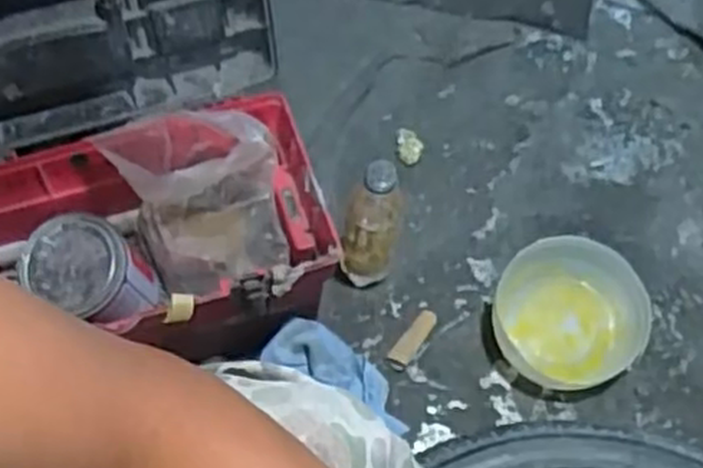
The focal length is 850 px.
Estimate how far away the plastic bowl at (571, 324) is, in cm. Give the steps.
Edge pixels: (490, 313), (652, 313)
Physical size ~ 17.0 cm
Size in pixels = 652 - 490 = 162 px
Depth = focal length * physical size / size in pixels = 850 * 17.0 / 162 = 89.2 cm
